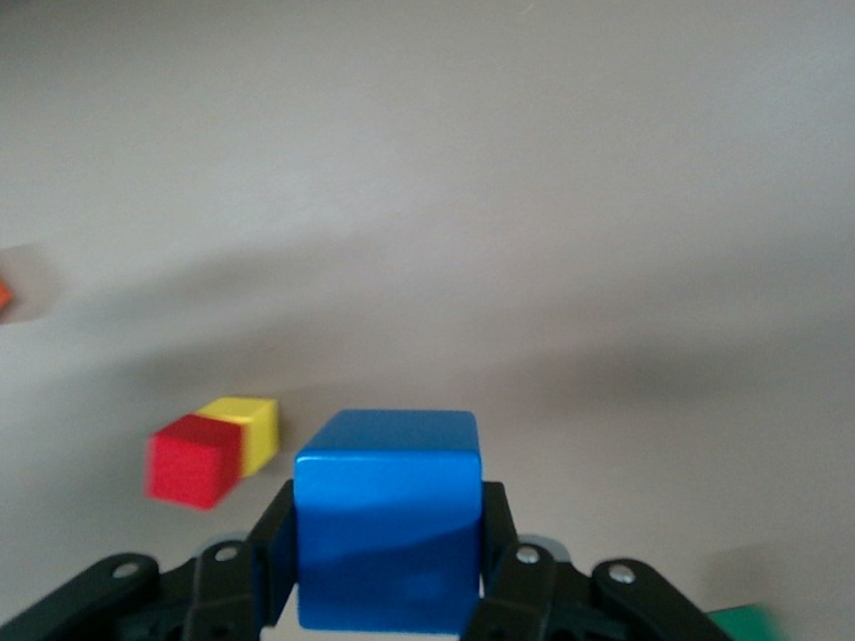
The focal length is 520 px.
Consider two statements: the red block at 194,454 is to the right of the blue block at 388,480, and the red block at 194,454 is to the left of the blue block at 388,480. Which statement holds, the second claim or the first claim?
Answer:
The second claim.
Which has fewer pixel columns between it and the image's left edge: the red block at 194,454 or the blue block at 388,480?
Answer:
The red block.
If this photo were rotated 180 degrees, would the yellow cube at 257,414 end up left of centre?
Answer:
No.
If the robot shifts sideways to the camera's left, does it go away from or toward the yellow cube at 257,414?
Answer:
Toward.
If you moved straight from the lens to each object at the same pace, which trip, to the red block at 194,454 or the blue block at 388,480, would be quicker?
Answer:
The blue block.
